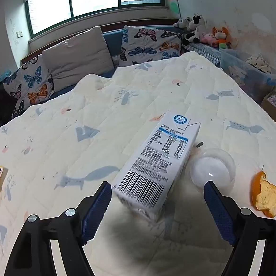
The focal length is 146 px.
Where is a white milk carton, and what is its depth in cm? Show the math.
Pixel: (154, 163)
Edge pixels: (134, 152), (179, 174)
Size in pixels = √((179 − 134)² + (174 − 152)²) = 50 px
Actual size ≈ 4.3 cm
Depth = focal length × actual size ÷ size in pixels = 146 × 4.3 ÷ 50 = 12.6 cm
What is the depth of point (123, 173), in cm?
11.4
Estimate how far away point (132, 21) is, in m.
1.254
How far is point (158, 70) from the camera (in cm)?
36.2
